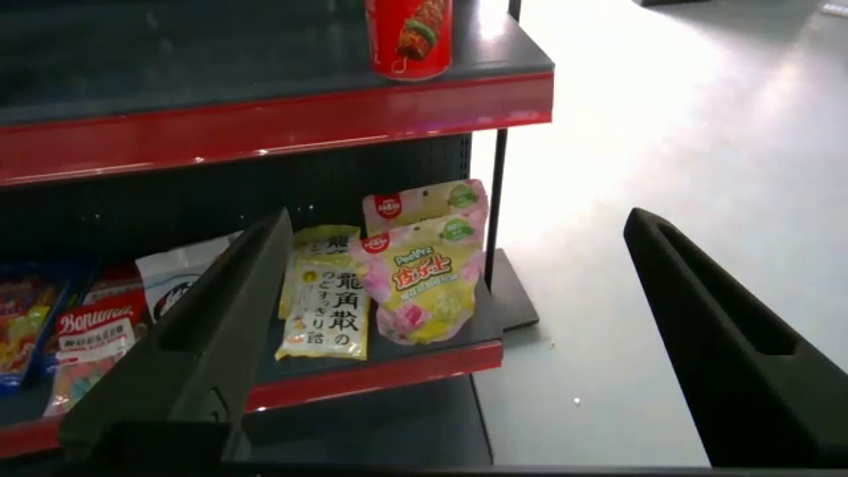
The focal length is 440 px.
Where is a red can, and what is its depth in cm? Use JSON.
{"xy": [411, 24], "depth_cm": 30.2}
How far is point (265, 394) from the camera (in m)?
0.622
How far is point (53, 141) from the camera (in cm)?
30.0
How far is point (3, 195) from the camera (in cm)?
66.7
